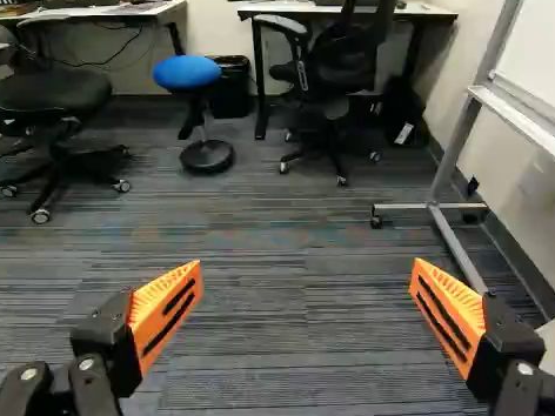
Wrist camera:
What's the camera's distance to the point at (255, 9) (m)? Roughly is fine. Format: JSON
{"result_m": 1.5}
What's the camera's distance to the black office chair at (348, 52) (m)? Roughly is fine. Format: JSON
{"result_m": 1.3}
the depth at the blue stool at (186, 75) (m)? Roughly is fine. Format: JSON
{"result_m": 1.3}
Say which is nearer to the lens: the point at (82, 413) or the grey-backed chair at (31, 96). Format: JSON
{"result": "point at (82, 413)"}
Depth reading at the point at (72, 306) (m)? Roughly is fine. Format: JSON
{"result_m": 1.1}
